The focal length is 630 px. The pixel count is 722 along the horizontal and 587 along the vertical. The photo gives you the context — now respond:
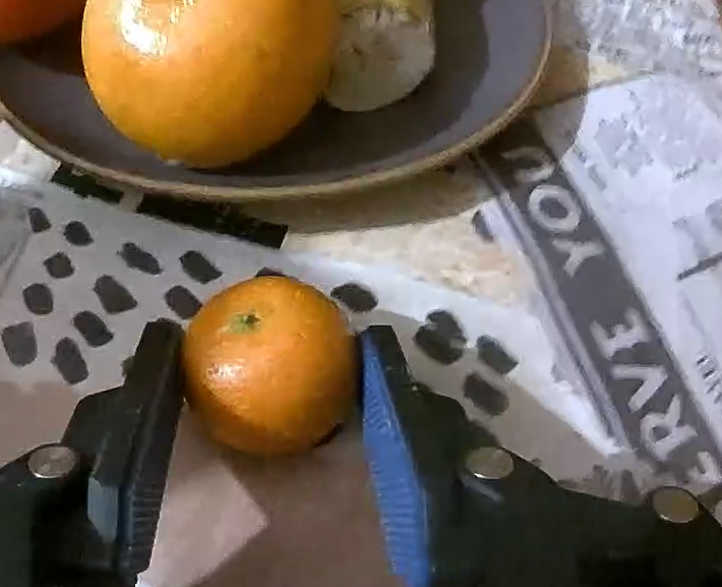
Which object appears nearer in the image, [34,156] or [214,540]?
[214,540]

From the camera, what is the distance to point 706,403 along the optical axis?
0.14 meters

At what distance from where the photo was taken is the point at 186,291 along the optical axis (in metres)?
0.15

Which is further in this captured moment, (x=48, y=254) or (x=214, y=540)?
(x=48, y=254)

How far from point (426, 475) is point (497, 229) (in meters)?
0.09

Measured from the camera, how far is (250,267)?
5.94 inches

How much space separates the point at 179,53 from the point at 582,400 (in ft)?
0.39

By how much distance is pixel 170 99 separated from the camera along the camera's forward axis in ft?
0.41

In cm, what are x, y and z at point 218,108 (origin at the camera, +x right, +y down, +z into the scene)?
(-3.0, -3.9, 12.5)

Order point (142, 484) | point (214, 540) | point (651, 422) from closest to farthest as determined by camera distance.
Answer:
point (142, 484) < point (214, 540) < point (651, 422)

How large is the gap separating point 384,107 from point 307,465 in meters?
0.10

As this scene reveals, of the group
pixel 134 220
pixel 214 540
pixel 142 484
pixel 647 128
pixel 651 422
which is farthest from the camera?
pixel 647 128

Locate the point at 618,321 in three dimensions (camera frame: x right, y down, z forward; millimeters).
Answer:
(66, 9, 151)

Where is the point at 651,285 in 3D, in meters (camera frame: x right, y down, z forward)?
(0.079, 0.000, 0.157)

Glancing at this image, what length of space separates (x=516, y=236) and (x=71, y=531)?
0.414ft

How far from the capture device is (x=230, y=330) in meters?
0.11

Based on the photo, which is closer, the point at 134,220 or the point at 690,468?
the point at 690,468

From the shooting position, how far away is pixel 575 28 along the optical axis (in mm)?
221

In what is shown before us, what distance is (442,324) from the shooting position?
0.14 meters

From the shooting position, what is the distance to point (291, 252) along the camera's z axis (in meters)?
0.15

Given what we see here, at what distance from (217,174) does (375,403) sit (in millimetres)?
72

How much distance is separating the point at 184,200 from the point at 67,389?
60 mm

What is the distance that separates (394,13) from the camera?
0.15m
